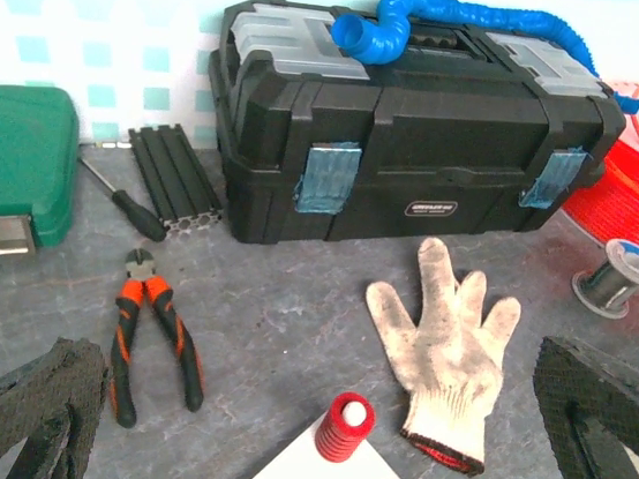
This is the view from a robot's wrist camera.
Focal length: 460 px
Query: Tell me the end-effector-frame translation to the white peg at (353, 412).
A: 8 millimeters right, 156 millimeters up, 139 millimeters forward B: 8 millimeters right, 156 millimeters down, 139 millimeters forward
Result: B: 8 millimeters right, 156 millimeters down, 139 millimeters forward
